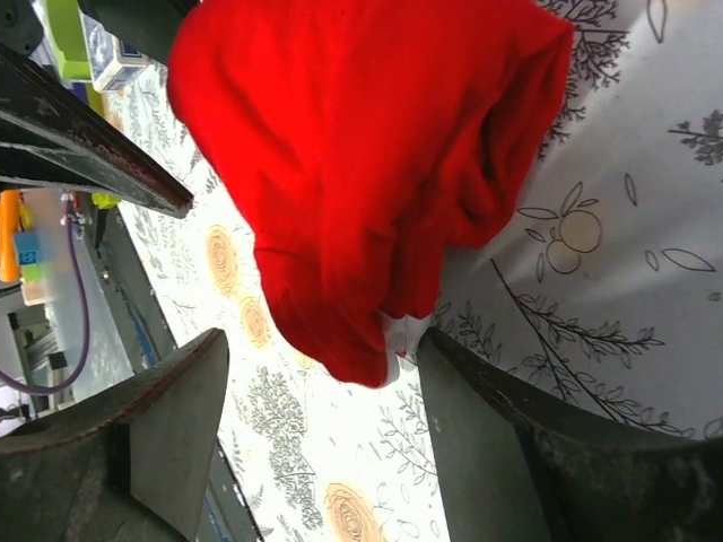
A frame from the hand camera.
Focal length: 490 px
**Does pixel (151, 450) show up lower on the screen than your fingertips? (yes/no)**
Yes.

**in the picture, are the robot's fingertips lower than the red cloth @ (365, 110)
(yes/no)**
Yes.

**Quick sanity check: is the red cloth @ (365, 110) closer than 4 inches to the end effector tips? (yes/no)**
Yes.

